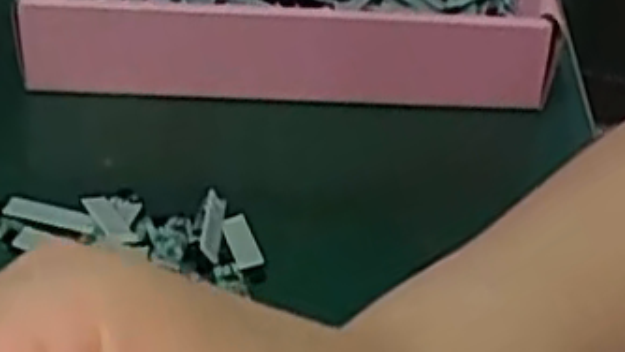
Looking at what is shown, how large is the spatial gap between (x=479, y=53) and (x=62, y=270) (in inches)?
12.49

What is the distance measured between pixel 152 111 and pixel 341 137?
0.253ft

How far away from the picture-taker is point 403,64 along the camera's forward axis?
47.2 cm

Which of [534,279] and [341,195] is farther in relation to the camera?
[341,195]

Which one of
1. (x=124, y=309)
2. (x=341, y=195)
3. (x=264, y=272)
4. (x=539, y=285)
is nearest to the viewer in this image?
(x=124, y=309)

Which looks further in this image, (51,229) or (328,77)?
(328,77)

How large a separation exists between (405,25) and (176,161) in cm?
10.5

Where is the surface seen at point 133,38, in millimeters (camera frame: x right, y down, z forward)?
(-70, -54, 452)

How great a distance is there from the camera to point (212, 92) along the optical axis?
47.3cm

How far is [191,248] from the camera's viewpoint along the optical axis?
372 millimetres

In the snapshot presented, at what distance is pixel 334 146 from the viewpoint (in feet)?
1.52

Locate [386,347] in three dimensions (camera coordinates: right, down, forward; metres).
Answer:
(0.013, 0.030, 0.203)

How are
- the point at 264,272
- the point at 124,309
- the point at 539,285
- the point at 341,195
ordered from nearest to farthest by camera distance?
the point at 124,309 → the point at 539,285 → the point at 264,272 → the point at 341,195

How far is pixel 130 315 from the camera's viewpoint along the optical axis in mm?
168

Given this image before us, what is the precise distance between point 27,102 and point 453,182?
174mm

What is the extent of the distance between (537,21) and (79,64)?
18.2cm

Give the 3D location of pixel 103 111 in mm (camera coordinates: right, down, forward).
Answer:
(-84, -26, 469)

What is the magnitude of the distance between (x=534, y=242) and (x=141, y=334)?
0.425ft

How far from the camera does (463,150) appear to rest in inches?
18.48

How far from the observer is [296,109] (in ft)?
1.54

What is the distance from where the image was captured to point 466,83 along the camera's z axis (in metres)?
0.47

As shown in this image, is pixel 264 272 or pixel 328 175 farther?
pixel 328 175

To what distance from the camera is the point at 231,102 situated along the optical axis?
46.9cm
